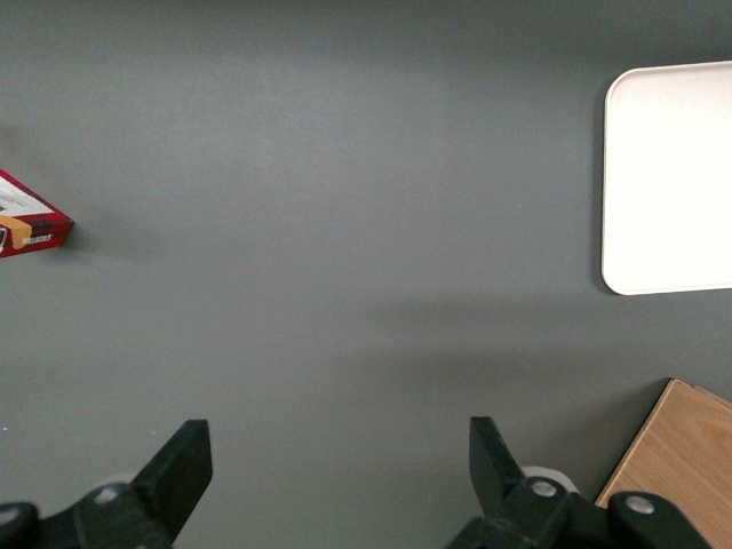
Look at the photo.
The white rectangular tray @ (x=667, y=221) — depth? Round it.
Around 21 inches.
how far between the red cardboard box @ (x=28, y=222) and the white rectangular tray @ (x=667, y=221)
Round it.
Around 29 inches.
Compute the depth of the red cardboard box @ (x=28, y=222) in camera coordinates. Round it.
Around 19 inches.
